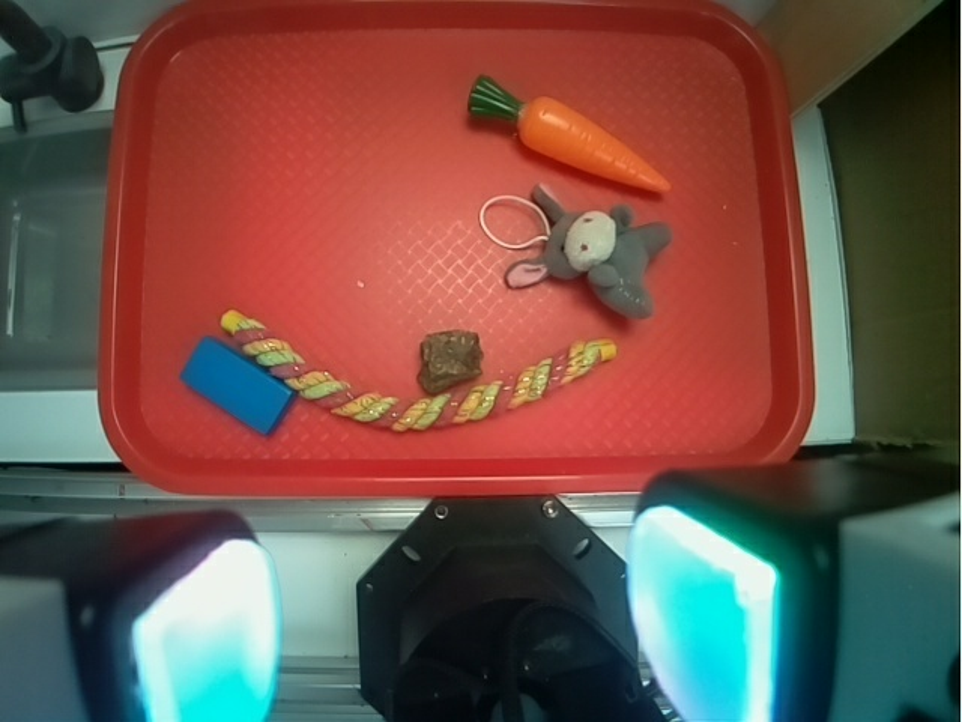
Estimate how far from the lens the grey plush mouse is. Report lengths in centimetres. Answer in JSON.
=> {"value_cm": 25.8}
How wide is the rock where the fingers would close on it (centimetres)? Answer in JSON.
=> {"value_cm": 3.3}
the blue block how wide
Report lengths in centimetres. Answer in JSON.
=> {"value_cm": 3.1}
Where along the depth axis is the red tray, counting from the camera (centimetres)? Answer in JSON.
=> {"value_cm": 29.3}
